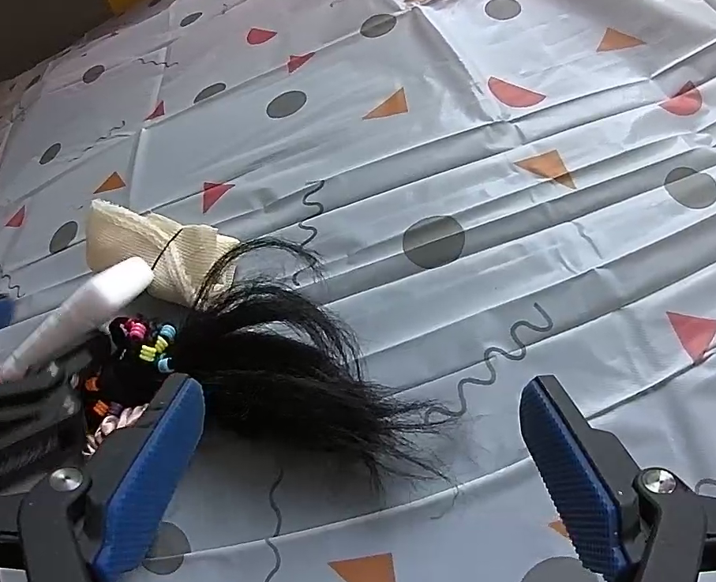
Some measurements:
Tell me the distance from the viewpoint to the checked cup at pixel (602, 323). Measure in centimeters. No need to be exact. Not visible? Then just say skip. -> skip
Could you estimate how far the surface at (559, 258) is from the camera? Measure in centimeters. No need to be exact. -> 21 centimeters.
